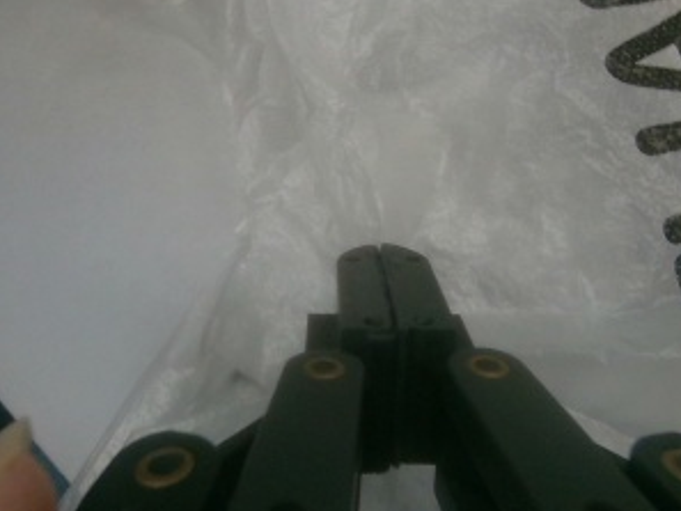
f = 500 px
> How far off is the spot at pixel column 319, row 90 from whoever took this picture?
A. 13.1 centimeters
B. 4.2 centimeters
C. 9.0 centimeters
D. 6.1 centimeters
A. 13.1 centimeters
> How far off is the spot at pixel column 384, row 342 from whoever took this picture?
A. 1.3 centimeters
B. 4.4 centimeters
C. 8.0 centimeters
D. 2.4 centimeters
C. 8.0 centimeters
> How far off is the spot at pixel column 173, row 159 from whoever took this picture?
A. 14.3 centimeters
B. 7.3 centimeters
A. 14.3 centimeters
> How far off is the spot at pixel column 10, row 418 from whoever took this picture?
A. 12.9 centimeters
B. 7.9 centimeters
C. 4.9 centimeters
A. 12.9 centimeters
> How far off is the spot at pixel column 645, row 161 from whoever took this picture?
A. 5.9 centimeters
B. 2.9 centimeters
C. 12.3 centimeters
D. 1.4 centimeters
C. 12.3 centimeters
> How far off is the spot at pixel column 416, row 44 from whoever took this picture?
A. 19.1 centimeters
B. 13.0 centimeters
B. 13.0 centimeters
